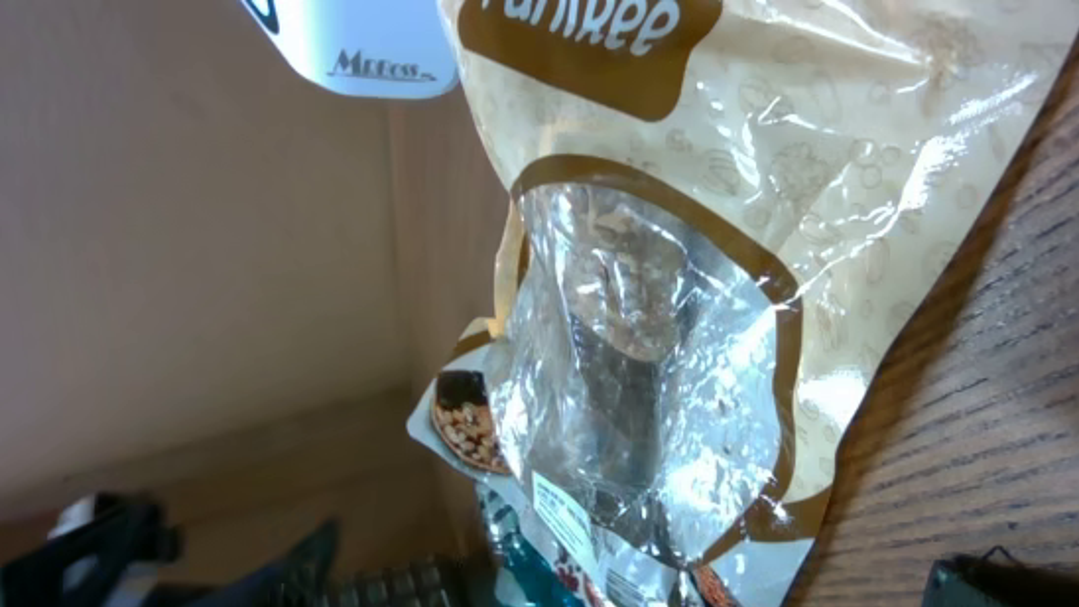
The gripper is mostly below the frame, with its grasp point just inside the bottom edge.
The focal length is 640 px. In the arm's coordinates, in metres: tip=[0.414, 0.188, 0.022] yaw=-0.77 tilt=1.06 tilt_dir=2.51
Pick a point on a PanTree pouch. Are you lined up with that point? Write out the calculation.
PanTree pouch: at (751, 148)
Going straight down, the gripper lands at: (821, 495)
Error right in the image ≈ -0.020 m
Error up in the image ≈ 0.055 m
Image right, in the arm's axes = (cos(yaw), sin(yaw)) = (cos(-0.77), sin(-0.77)) = (0.718, -0.696)
Image up, in the arm's axes = (-sin(yaw), cos(yaw)) = (0.696, 0.718)
Move = error right * image right + error up * image up = -0.020 * (0.718, -0.696) + 0.055 * (0.696, 0.718) = (0.024, 0.053) m
Target = tip + move = (0.414, 0.188) + (0.024, 0.053) = (0.438, 0.241) m
Distance to move = sqrt(0.024^2 + 0.053^2) = 0.058 m
Lined up (within 0.02 m)? 0.058 >= 0.02, so no
